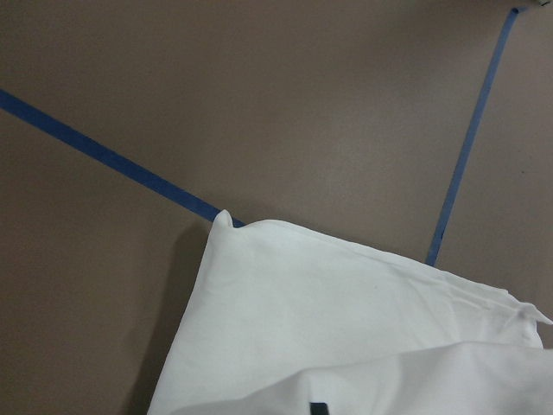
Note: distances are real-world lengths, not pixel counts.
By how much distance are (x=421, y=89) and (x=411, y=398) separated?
25.2 centimetres

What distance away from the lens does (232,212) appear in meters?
0.28

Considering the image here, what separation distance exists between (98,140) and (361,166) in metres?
0.19

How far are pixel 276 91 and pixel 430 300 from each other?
0.678ft

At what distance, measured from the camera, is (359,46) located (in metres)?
0.34

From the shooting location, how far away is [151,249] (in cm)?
25.7

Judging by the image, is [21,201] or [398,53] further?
[398,53]

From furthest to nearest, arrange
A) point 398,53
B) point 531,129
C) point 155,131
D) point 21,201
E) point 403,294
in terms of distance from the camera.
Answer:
point 531,129, point 398,53, point 403,294, point 155,131, point 21,201

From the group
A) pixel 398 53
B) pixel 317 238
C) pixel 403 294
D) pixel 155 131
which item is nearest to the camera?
pixel 155 131

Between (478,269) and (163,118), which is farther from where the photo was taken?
(478,269)

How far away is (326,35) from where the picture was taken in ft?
1.07

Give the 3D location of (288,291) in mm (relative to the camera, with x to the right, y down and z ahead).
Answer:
(8, 57, 279)

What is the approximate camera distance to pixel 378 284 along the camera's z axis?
1.012 ft

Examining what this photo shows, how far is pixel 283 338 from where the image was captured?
27.4cm

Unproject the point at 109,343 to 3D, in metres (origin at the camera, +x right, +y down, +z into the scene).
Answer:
(-0.101, 0.081, 0.242)

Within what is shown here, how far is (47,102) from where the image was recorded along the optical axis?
0.804ft

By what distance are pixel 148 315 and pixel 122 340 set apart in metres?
0.02

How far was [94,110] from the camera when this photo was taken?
0.25m

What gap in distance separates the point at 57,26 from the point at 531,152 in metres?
0.42

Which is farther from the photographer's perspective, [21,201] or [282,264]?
[282,264]

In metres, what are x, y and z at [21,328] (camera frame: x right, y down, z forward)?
(-0.145, 0.067, 0.226)

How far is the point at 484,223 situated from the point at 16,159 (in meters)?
0.37

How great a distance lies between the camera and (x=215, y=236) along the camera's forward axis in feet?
0.85
